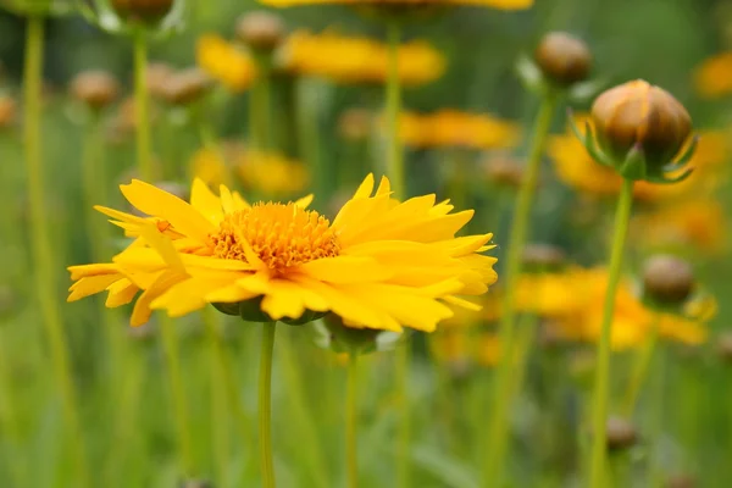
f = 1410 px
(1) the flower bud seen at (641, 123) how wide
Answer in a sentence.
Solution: Edge to edge, the flower bud seen at (641, 123) spans 1.3cm.
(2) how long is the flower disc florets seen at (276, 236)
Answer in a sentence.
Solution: The true length of the flower disc florets seen at (276, 236), not its pixel size, is 1.5cm.
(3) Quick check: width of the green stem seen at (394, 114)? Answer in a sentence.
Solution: The real-world width of the green stem seen at (394, 114) is close to 0.2cm.
